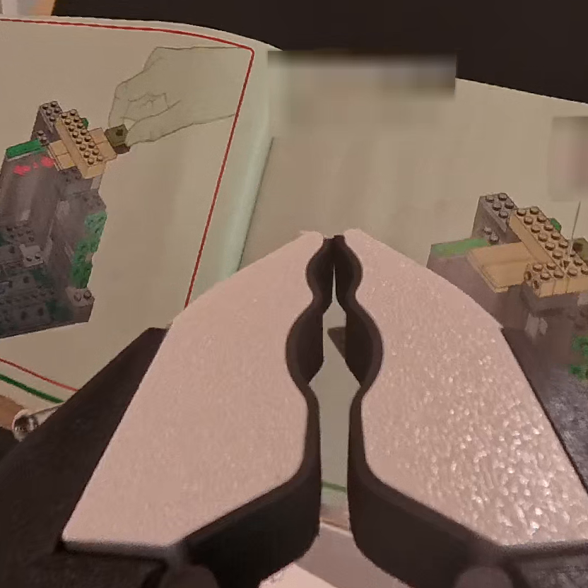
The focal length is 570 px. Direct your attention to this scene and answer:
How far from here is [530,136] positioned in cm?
21.3

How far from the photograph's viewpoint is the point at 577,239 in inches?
8.17

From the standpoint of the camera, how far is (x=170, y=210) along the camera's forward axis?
0.24 m

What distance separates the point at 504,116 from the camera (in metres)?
0.21

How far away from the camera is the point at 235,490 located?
71mm

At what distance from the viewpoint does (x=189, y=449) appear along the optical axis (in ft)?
0.25
